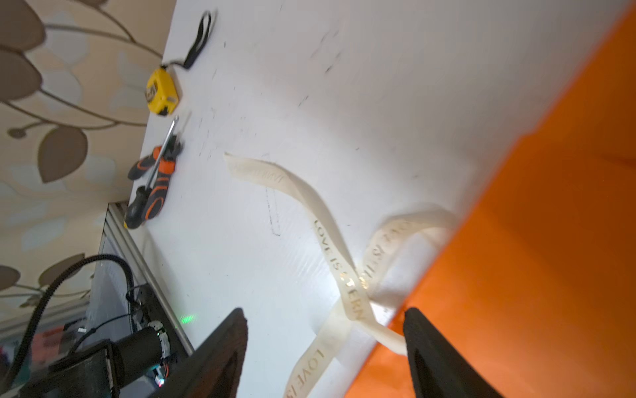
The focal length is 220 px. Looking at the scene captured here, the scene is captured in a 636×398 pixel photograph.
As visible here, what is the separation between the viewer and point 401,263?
0.614 ft

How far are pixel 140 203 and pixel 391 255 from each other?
426 mm

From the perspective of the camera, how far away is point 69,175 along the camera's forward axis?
427 millimetres

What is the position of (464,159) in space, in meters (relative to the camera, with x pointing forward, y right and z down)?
(0.163, 0.102, -0.023)

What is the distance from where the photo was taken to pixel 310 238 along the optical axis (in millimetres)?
235

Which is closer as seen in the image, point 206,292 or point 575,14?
point 575,14

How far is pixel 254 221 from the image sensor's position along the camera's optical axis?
0.276 meters

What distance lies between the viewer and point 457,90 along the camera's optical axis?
16.4 cm

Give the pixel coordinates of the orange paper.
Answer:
(533, 241)

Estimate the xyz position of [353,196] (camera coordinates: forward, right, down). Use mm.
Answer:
(208, 27, 2)

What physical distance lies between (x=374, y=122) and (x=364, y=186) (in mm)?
53

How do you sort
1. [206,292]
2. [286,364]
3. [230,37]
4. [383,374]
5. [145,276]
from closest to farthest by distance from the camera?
[383,374], [286,364], [230,37], [206,292], [145,276]

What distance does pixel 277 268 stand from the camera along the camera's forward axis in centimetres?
26.0

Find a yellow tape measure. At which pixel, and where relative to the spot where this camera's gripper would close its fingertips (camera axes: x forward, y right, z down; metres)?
(161,91), offset (0.241, -0.245, -0.194)

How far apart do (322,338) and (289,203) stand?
136mm

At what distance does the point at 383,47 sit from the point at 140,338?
1.639 feet

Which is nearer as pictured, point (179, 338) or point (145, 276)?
point (179, 338)

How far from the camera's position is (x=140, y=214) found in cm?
39.6

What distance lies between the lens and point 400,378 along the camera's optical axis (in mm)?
189
